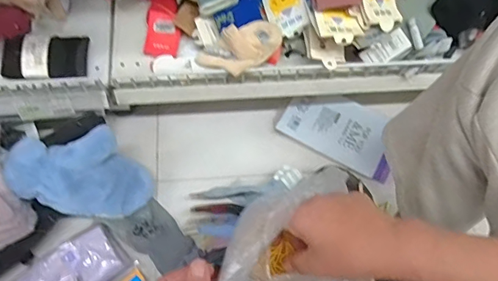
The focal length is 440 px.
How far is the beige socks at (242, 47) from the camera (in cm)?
68.4
